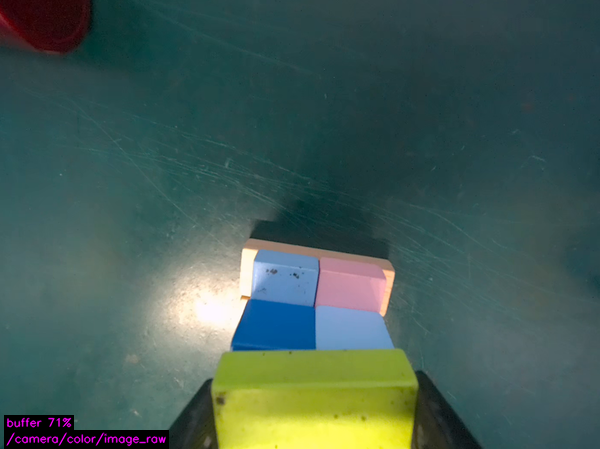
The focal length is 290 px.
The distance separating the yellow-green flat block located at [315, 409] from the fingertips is 0.5 inches.
